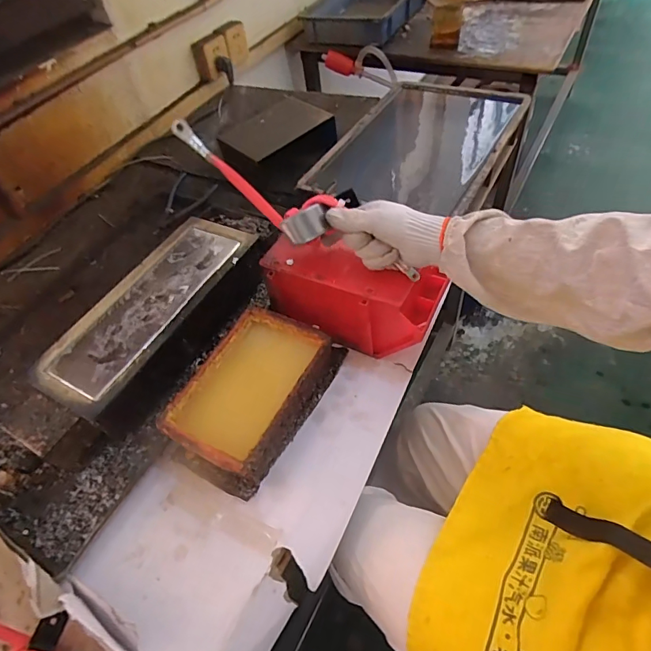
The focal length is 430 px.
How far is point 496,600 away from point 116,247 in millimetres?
812

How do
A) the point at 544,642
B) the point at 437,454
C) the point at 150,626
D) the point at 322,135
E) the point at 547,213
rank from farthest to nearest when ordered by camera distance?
the point at 547,213
the point at 322,135
the point at 437,454
the point at 150,626
the point at 544,642

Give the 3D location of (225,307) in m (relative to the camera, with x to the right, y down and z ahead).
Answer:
(-0.149, -0.026, 0.643)

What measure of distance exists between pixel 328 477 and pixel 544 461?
0.823ft

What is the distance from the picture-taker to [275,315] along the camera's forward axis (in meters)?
0.58

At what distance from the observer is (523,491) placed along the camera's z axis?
1.595 feet

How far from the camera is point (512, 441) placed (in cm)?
53.2

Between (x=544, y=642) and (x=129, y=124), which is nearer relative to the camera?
(x=544, y=642)

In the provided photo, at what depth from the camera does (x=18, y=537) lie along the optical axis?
1.646 ft

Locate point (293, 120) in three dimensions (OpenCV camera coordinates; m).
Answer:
(-0.068, -0.436, 0.917)

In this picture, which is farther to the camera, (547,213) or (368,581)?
(547,213)

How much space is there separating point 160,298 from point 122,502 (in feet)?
0.87

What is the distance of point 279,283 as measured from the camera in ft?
1.90

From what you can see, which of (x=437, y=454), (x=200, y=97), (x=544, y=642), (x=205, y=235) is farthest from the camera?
(x=200, y=97)

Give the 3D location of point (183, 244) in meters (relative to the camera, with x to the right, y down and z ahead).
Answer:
(-0.221, -0.126, 0.670)

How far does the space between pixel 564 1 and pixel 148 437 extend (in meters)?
1.73

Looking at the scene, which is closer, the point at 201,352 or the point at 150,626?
the point at 150,626

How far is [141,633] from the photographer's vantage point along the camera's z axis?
0.43 m

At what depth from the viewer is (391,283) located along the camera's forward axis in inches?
20.59

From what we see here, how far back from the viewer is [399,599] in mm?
455

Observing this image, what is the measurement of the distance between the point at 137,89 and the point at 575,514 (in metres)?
1.21

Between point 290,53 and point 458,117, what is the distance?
820 millimetres

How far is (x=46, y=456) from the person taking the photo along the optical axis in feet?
1.62
